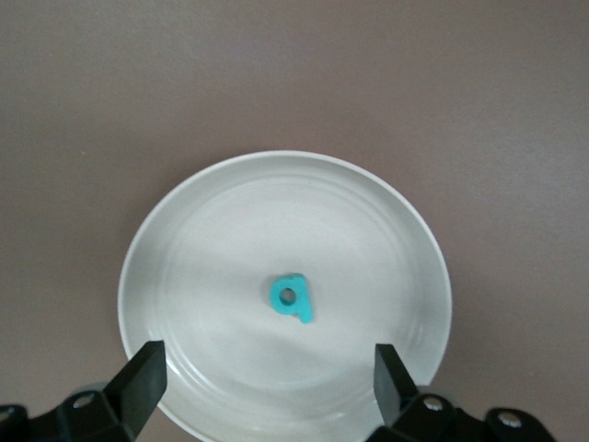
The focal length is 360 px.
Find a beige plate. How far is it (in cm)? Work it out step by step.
Location: (211, 239)
Edge pixels: (118, 296), (451, 296)
Span in pixels = 451 - 118 = 333 px
Actual span: about 19.6 cm
Distance = focal length * actual span / span in pixels = 360 * 19.6 / 333 = 21.2 cm
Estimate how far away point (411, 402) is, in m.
0.107
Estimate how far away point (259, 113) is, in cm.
21.3
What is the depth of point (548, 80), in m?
0.209
